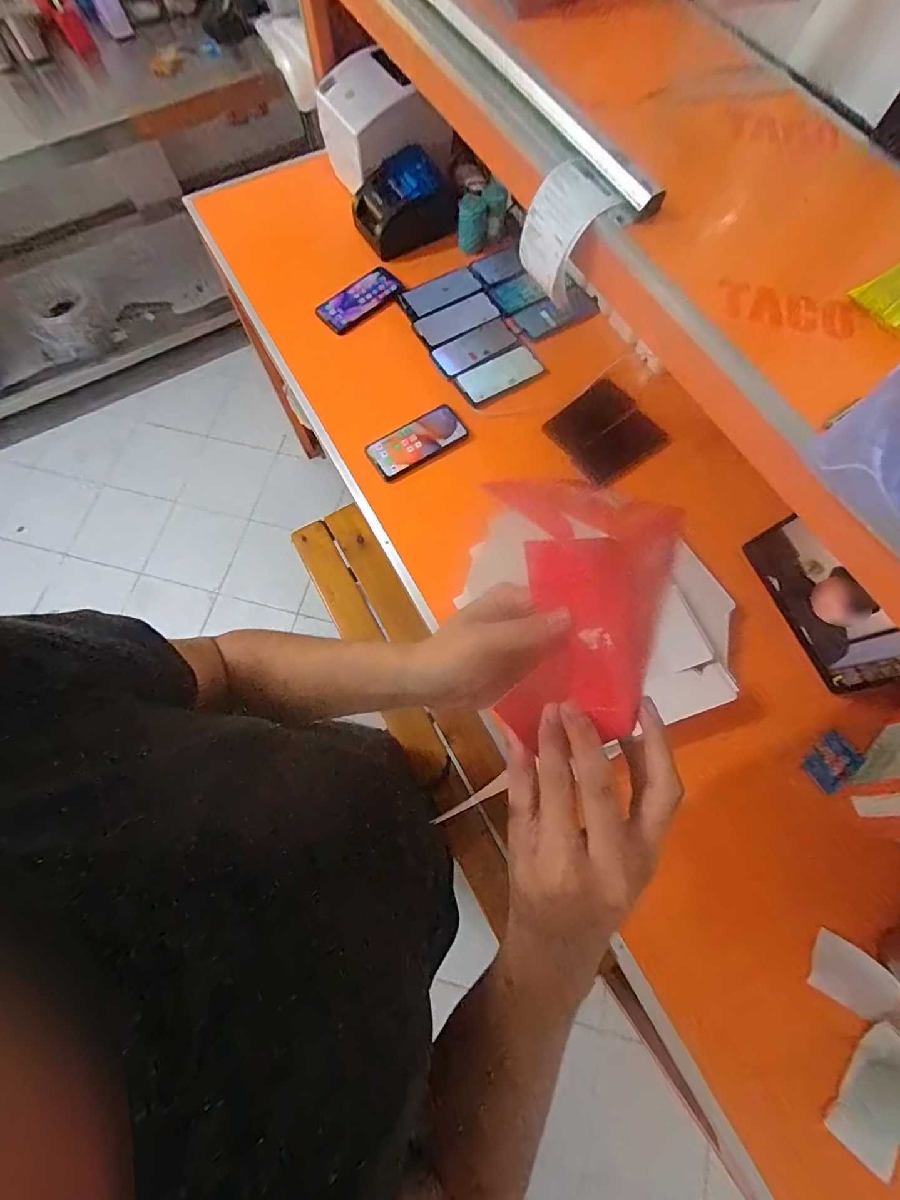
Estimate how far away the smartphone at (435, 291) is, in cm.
92.3
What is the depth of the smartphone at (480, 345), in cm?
87.8
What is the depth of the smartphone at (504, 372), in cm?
85.5
